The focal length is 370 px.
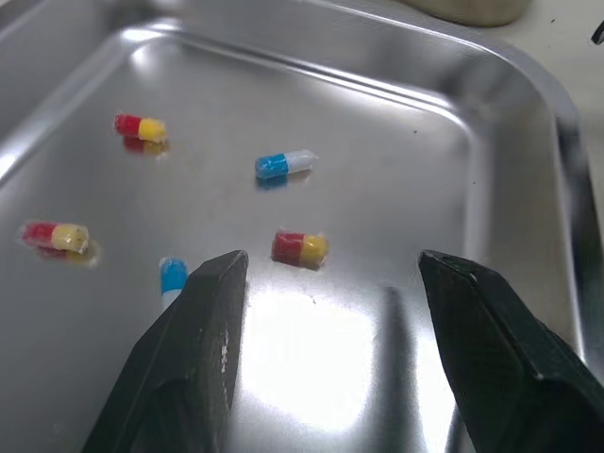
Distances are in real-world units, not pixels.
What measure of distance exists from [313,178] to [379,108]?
5.1 centimetres

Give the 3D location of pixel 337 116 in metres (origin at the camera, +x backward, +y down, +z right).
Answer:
(-0.155, -0.047, 0.014)

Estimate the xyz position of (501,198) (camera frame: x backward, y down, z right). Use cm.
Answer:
(-12.9, -1.0, 6.9)

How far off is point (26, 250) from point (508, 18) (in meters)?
0.247

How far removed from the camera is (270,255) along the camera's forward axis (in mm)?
117

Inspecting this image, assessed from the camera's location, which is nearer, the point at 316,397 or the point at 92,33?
the point at 316,397

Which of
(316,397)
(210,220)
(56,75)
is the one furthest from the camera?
(56,75)

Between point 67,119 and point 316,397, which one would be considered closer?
point 316,397

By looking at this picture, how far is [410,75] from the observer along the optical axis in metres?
0.159

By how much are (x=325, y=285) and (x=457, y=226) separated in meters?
0.051

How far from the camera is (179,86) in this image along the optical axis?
157 mm

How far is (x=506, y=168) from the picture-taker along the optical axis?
134 mm

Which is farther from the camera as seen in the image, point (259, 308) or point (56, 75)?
point (56, 75)

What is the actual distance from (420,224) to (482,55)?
0.078m

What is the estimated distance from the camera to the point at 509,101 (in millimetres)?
142

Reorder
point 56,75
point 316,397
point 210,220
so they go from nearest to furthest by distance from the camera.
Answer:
point 316,397 → point 210,220 → point 56,75

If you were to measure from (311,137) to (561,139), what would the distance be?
0.282ft

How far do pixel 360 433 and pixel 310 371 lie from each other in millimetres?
19

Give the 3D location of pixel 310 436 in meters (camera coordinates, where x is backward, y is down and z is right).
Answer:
(-0.091, 0.051, 0.001)

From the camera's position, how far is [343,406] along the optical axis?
0.096m

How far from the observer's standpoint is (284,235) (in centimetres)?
11.3

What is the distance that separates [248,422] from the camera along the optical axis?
0.091 m

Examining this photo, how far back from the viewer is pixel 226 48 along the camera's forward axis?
17.1 centimetres
